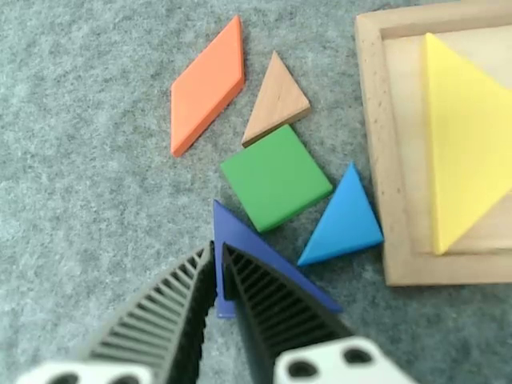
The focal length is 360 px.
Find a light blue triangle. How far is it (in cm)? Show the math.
Pixel: (344, 219)
Edges: (324, 213), (379, 242)
Span in pixels = √((379 − 324)² + (242 − 213)²) = 62 px
Real span ≈ 2.2 cm
Distance = focal length × real span / span in pixels = 360 × 2.2 / 62 = 12.8 cm
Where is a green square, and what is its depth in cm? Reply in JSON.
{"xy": [275, 177], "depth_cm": 14.9}
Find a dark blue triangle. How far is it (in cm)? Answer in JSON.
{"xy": [238, 236], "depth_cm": 14.3}
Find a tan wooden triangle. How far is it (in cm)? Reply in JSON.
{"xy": [275, 100], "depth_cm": 16.2}
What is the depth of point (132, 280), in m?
0.157
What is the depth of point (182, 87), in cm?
17.7
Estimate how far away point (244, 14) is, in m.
0.179
